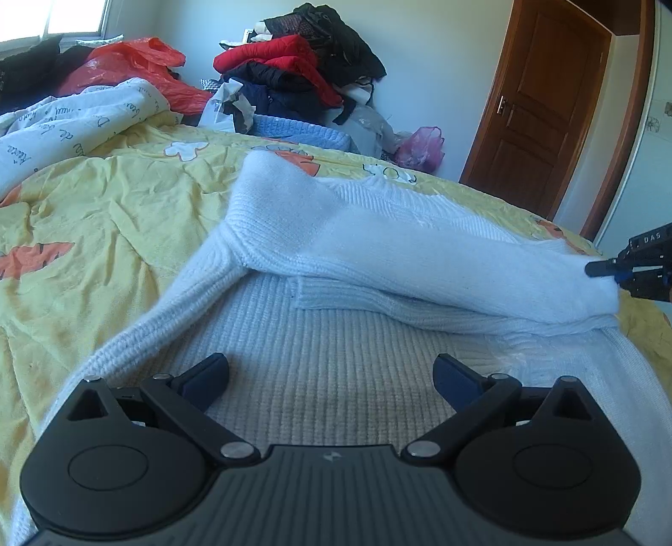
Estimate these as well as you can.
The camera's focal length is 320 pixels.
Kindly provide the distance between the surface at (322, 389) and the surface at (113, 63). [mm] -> 891 millimetres
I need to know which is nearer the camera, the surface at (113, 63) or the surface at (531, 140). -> The surface at (113, 63)
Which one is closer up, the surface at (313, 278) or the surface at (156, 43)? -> The surface at (313, 278)
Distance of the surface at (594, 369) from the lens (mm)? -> 206 millimetres
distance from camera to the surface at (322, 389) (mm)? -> 145 millimetres
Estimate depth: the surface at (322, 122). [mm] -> 1548 millimetres
